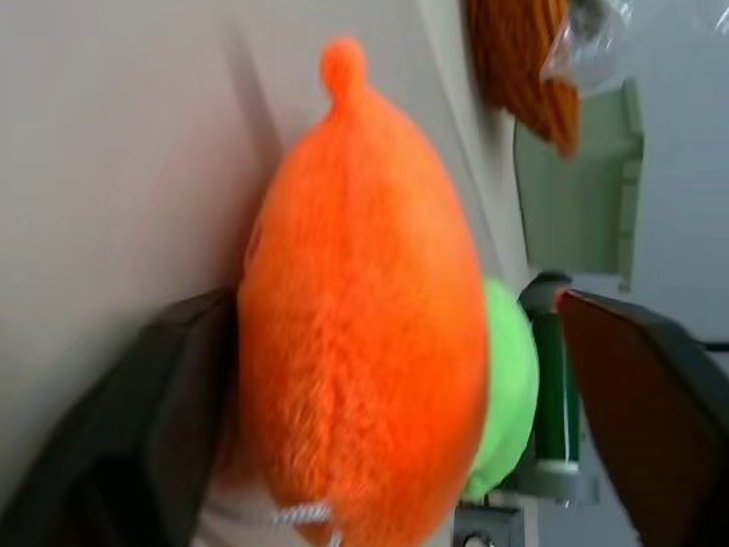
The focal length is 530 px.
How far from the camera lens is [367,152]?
0.287ft

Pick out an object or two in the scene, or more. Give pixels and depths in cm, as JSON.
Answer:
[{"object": "orange plush toy", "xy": [365, 318], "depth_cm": 7.8}]

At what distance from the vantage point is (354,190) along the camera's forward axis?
0.084 m

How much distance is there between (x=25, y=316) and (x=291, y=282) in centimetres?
3.6

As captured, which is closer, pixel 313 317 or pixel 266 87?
pixel 313 317

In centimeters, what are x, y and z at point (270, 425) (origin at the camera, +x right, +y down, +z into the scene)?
(-1.4, 2.2, 7.7)

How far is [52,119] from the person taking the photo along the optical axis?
0.228 ft

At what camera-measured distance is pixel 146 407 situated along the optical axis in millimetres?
61

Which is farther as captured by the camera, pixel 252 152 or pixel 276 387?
pixel 252 152

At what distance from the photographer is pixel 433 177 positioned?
94 millimetres

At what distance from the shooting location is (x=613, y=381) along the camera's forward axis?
0.086 meters

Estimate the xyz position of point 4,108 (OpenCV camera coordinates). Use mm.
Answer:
(-45, -21, 64)

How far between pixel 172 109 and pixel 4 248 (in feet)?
0.130

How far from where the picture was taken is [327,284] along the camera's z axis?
0.257 feet

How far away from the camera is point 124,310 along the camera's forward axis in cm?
7.9

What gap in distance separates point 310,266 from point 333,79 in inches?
1.54

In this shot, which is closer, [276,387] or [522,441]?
[276,387]
